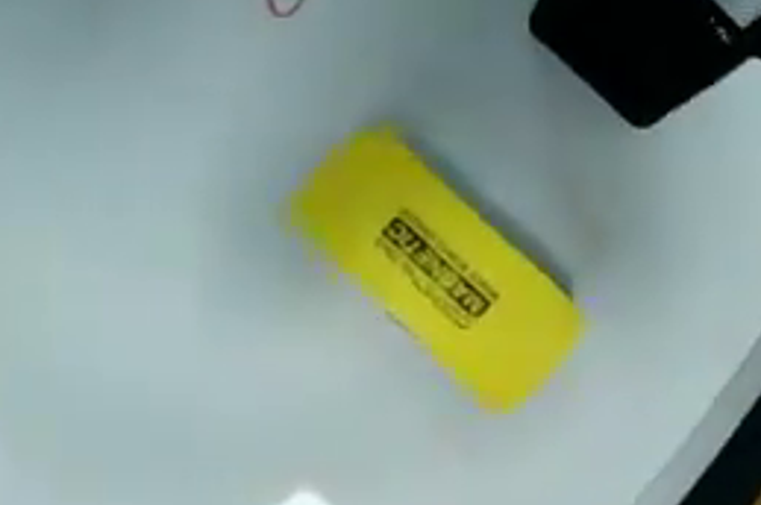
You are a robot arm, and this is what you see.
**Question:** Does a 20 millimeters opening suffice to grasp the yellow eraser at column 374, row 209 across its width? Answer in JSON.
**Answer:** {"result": false}

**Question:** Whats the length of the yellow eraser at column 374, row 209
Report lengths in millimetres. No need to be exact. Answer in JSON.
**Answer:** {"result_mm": 111}

